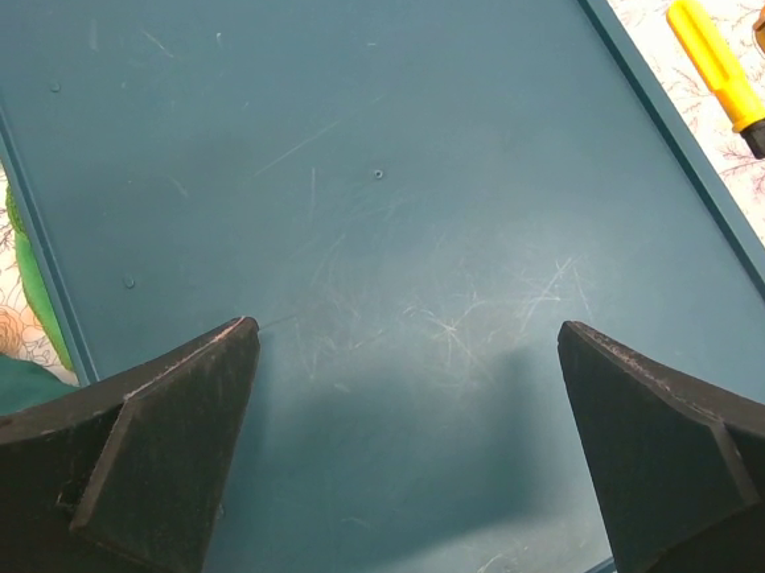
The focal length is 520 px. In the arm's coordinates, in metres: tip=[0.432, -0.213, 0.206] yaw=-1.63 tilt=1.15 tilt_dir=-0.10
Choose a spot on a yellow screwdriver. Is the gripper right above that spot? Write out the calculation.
Yellow screwdriver: pixel (718, 66)
Going straight down, the gripper lands at: (402, 344)
Offset right in the picture: about 0.168 m
Offset up in the picture: about 0.153 m
Picture right, in the arm's axes = (cos(yaw), sin(yaw)) = (cos(-1.63), sin(-1.63)) = (-0.059, -0.998)
Picture up, in the arm's axes = (-sin(yaw), cos(yaw)) = (0.998, -0.059)
Move = offset right * picture right + offset up * picture up = 0.168 * (-0.059, -0.998) + 0.153 * (0.998, -0.059) = (0.143, -0.177) m
New position = tip + move = (0.432, -0.213) + (0.143, -0.177) = (0.575, -0.390) m
Distance to move = sqrt(0.143^2 + (-0.177)^2) = 0.228 m
Lined up (within 0.02 m)? 0.228 >= 0.02, so no
